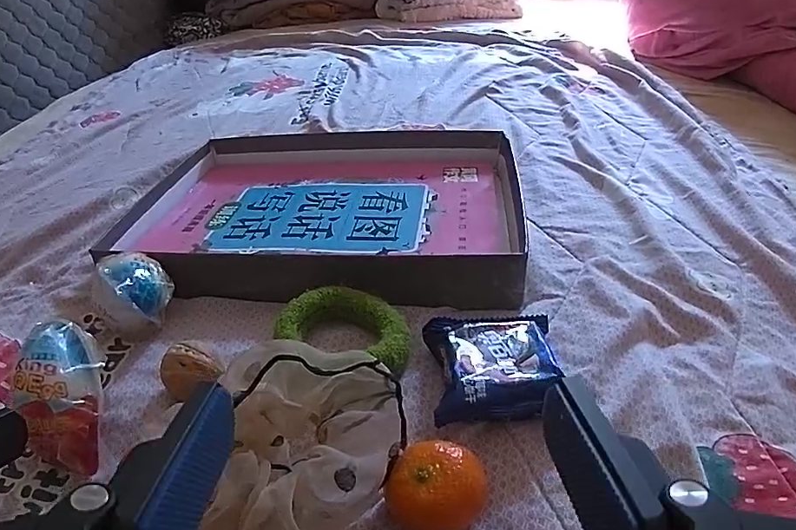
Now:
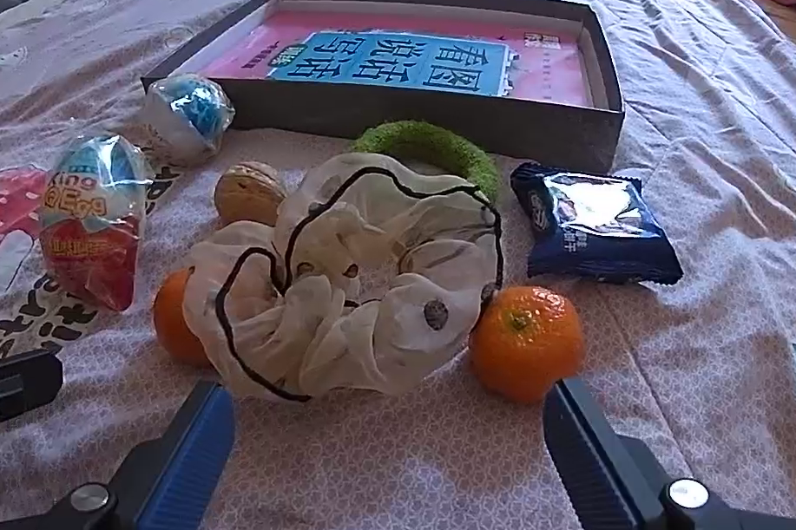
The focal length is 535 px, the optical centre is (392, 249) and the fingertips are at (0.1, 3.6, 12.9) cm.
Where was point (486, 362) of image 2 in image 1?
[398, 509]
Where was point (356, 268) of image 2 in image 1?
[281, 438]
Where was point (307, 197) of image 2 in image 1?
[233, 383]
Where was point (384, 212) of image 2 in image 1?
[301, 388]
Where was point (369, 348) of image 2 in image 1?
[289, 513]
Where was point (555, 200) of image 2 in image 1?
[458, 355]
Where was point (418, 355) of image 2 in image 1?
[341, 507]
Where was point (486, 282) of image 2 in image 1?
[392, 442]
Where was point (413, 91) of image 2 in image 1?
[333, 254]
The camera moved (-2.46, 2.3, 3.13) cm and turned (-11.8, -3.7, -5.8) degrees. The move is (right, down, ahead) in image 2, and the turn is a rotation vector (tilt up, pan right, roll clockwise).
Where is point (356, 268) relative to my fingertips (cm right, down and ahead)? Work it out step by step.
Same point in image 1: (281, 438)
Lens distortion: too large to triangulate
Depth ≈ 18.6 cm
Right of the camera = (x − centre x) × depth ÷ focal length = (356 − 392) × 18.6 ÷ 535 = -1.3 cm
Down from the camera = (y − centre y) × depth ÷ focal length = (268 − 249) × 18.6 ÷ 535 = 0.7 cm
From the fingertips = (right, down, depth) − fingertips = (-1.3, 0.7, 18.6) − (0.1, 3.6, 12.9) = (-1.4, -2.9, 5.7) cm
If I closed now, would that point be between the fingertips? no
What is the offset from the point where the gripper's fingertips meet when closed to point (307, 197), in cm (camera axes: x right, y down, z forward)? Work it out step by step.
Same point in image 1: (233, 383)
Lens distortion: too large to triangulate
Depth ≈ 17.9 cm
Right of the camera = (x − centre x) × depth ÷ focal length = (307 − 392) × 17.9 ÷ 535 = -2.8 cm
Down from the camera = (y − centre y) × depth ÷ focal length = (197 − 249) × 17.9 ÷ 535 = -1.7 cm
From the fingertips = (right, down, depth) − fingertips = (-2.8, -1.7, 17.9) − (0.1, 3.6, 12.9) = (-2.9, -5.3, 5.0) cm
If I closed now, would that point be between the fingertips? no
